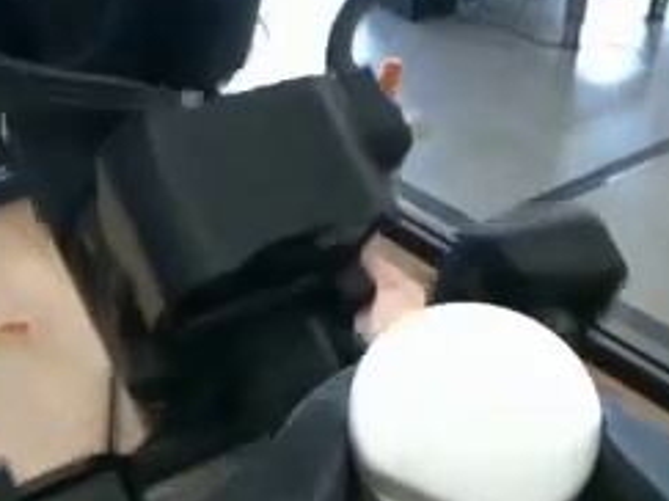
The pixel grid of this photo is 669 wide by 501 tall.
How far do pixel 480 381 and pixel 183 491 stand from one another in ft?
0.397

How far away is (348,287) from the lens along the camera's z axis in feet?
0.680

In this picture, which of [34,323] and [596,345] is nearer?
[596,345]

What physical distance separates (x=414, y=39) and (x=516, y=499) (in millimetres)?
3567

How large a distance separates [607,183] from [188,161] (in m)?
2.499

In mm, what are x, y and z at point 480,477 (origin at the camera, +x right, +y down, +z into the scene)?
(15, 23, 87)

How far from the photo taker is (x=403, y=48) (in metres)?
3.453

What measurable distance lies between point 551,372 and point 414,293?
0.527 meters

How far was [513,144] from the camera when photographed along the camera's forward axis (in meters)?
2.748

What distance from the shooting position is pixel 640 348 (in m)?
0.543

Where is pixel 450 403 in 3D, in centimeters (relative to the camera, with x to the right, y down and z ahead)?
(1.2, 1.6, 9.1)

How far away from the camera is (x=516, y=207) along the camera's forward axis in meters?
2.421

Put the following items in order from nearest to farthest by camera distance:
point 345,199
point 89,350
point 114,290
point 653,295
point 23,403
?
1. point 345,199
2. point 114,290
3. point 23,403
4. point 89,350
5. point 653,295

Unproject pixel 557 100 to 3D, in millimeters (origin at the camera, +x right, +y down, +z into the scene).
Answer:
(764, -509, 3024)

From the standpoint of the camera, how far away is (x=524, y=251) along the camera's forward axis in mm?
217

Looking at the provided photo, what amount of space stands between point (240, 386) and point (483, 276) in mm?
66

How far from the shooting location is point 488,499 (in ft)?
0.282

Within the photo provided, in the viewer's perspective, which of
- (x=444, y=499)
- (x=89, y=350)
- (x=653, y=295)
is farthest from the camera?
(x=653, y=295)

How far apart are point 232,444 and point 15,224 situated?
0.546 meters

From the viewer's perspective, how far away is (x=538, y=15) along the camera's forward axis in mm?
3600

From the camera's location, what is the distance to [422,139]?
279.2cm

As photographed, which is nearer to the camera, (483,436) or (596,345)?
(483,436)

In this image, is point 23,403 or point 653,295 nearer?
point 23,403
